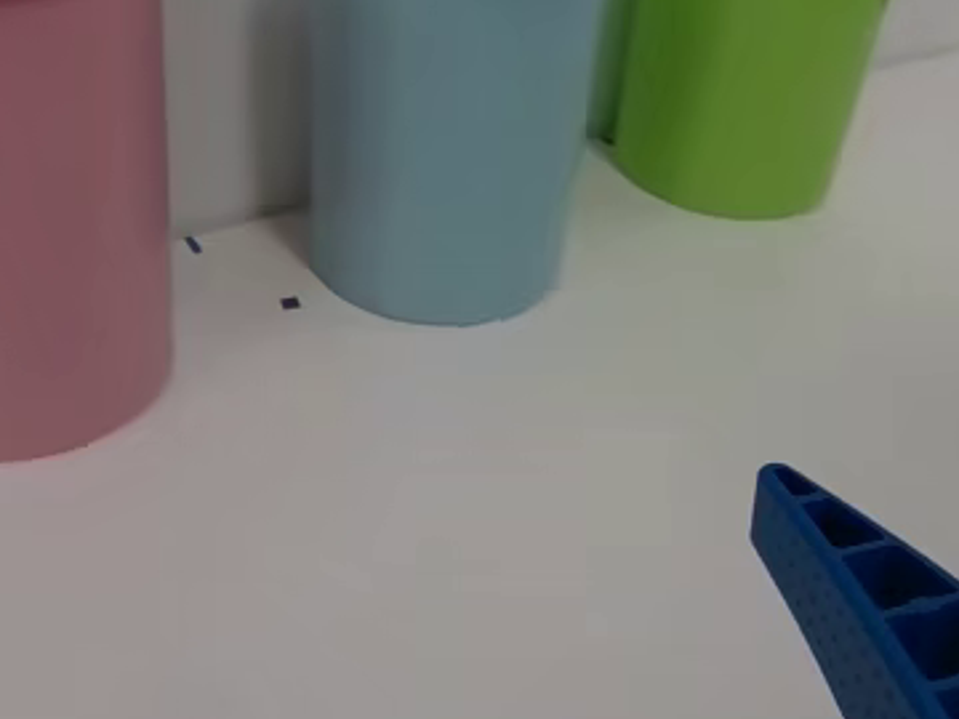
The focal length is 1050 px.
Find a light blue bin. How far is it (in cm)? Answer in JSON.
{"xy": [451, 41], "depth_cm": 49.1}
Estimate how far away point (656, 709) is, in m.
0.37
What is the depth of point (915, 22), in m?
0.90
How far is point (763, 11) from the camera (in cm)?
62.0
